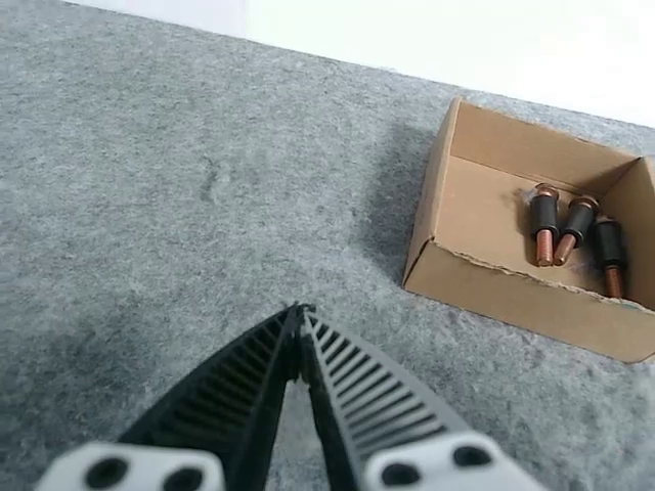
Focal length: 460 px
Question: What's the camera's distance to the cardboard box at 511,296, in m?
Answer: roughly 0.254 m

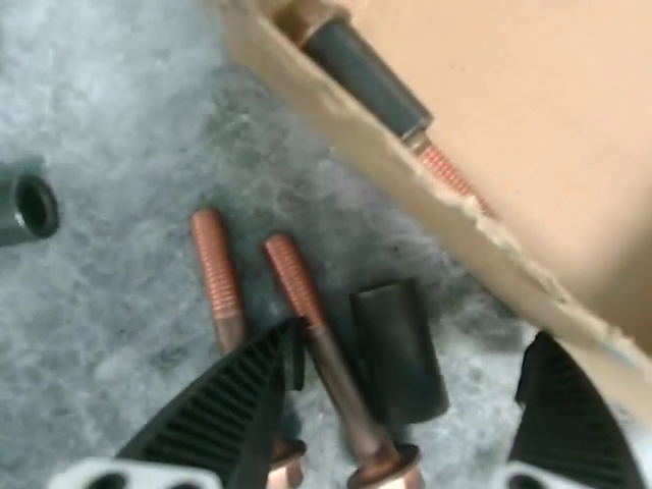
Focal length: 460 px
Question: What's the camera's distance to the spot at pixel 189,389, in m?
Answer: roughly 0.094 m

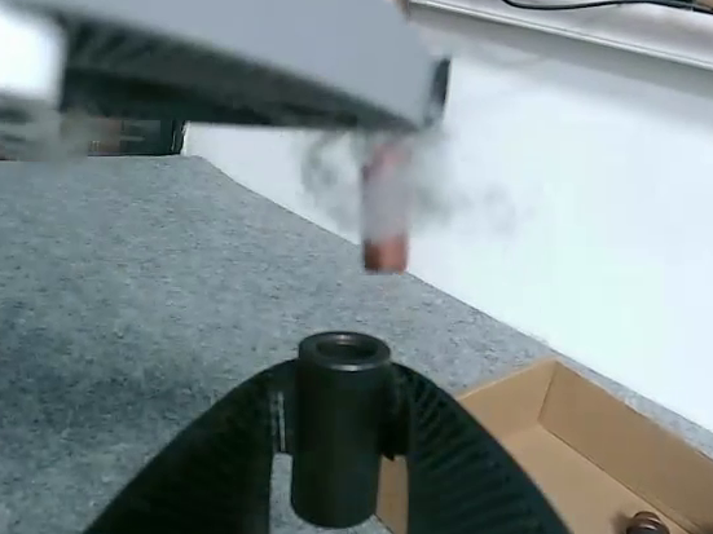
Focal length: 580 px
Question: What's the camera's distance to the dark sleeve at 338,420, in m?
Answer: roughly 0.113 m

